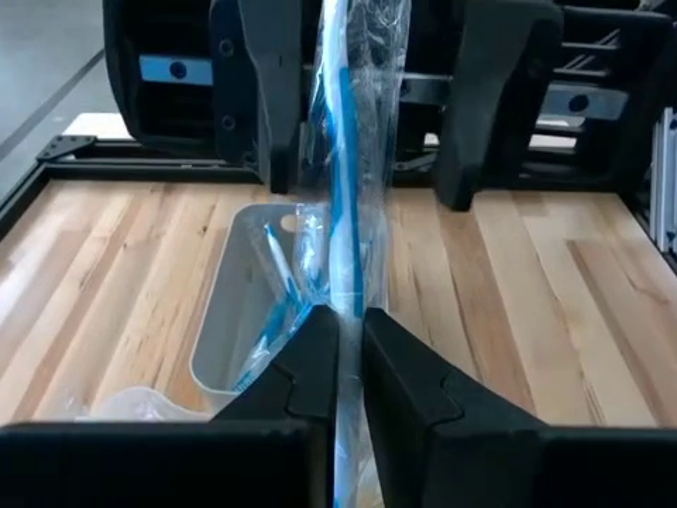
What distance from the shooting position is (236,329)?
1.197ft

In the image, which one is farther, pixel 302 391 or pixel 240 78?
pixel 240 78

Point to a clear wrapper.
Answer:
[340, 185]

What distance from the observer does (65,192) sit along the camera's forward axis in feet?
1.86

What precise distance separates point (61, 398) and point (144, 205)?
0.27m

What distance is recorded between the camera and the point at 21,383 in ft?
1.21

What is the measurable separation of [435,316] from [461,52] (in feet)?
1.08

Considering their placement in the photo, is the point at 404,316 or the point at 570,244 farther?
the point at 570,244

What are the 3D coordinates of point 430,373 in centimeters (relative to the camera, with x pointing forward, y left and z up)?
(7.3, -1.4, -1.9)

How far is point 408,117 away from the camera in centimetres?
17.6

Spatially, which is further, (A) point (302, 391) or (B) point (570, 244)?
(B) point (570, 244)

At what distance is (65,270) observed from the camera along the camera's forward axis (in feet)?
1.53

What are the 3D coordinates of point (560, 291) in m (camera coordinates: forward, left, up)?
(0.467, -0.220, -0.037)

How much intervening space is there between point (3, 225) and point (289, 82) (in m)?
0.53

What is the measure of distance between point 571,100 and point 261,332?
0.28 metres

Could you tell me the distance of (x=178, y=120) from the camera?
0.18 m

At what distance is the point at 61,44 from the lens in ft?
11.47

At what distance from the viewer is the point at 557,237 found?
528 mm

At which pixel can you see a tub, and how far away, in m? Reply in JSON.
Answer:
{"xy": [241, 302], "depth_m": 0.380}
